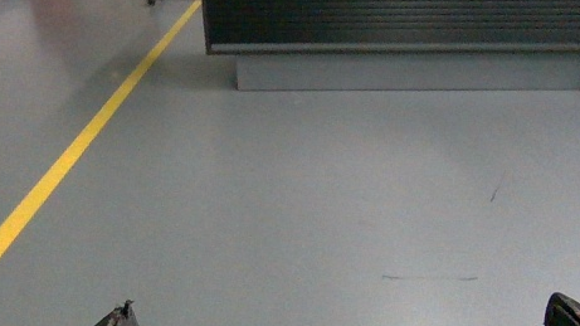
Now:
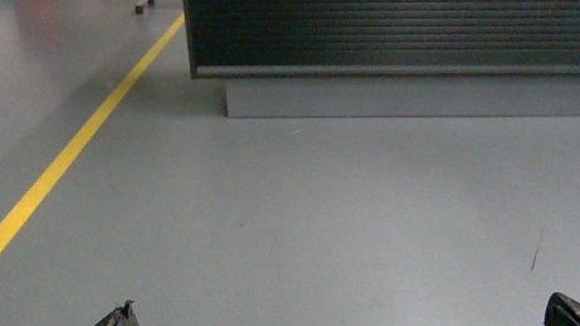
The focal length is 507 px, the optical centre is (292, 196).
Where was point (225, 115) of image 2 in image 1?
[236, 88]
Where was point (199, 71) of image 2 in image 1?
[213, 48]
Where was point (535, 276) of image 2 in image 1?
[498, 206]
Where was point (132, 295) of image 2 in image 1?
[168, 219]
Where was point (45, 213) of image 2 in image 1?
[88, 163]
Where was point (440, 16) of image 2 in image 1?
[425, 0]
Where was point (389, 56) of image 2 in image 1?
[380, 34]
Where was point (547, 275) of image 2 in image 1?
[508, 205]
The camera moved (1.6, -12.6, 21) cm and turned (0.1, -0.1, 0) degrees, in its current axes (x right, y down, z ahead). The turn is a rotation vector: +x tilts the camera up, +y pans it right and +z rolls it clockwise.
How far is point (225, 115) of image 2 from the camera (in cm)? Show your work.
Same point in image 1: (236, 88)
Lens distortion: small
Corrected for the turn = (236, 88) rotated by (-0.1, 0.1, 0) degrees = (237, 89)
Parallax in y = 89 − 115 = -26 px
Pixels from centre = 89 − 196 = -107 px
Depth = (focal length × move down − pixels from centre × move ahead) / parallax = (507 × (-12.6) − (-107) × 21) / (-26) = (-6388.2 − (-2247)) / (-26) = -4141.2 / (-26) = 159.3 cm
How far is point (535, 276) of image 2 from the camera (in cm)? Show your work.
Same point in image 1: (498, 206)
Lens distortion: small
Corrected for the turn = (498, 206) rotated by (-0.1, 0.1, 0) degrees = (499, 207)
Parallax in y = 207 − 276 = -69 px
Pixels from centre = 207 − 196 = 11 px
Depth = (focal length × move down − pixels from centre × move ahead) / parallax = (507 × (-12.6) − 11 × 21) / (-69) = (-6388.2 − 231) / (-69) = -6619.2 / (-69) = 95.9 cm
